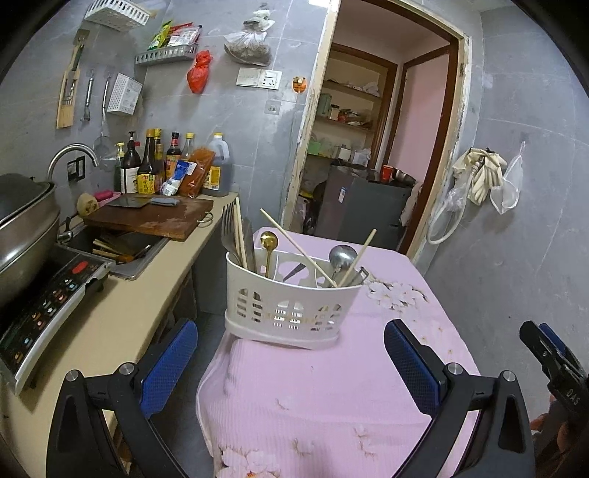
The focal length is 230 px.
which one closer to camera, the fork at (228, 228) or the spot at pixel (439, 231)?
fork at (228, 228)
which one closer to camera, the steel ladle-like spoon at (342, 257) or the wooden cutting board at (155, 217)?
steel ladle-like spoon
which one closer to camera, the spot at pixel (205, 100) or the spot at pixel (444, 173)?
spot at pixel (205, 100)
which one closer to camera, the spot at pixel (201, 270) or the gold spoon at (269, 246)?
gold spoon at (269, 246)
which one closer to camera, the spot at pixel (173, 434) or the pink cloth at (331, 397)?
pink cloth at (331, 397)
